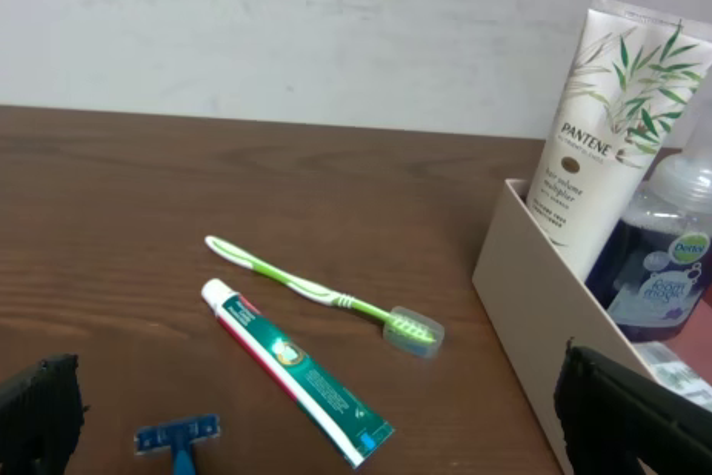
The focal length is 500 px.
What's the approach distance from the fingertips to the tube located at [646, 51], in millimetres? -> 184 millimetres.
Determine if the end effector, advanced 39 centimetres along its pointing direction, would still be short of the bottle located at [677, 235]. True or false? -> False.
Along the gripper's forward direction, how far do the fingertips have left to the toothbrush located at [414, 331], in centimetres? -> 17.7 centimetres.
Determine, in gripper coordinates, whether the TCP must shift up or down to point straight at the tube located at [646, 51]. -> Up.
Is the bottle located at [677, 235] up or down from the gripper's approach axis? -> Down.
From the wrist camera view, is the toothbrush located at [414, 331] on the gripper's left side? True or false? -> False.
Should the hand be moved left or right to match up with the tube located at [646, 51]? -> Right.
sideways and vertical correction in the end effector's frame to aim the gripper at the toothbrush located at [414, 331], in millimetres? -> Right by 68 millimetres, then down by 143 millimetres.
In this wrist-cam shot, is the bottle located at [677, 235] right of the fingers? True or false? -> True.
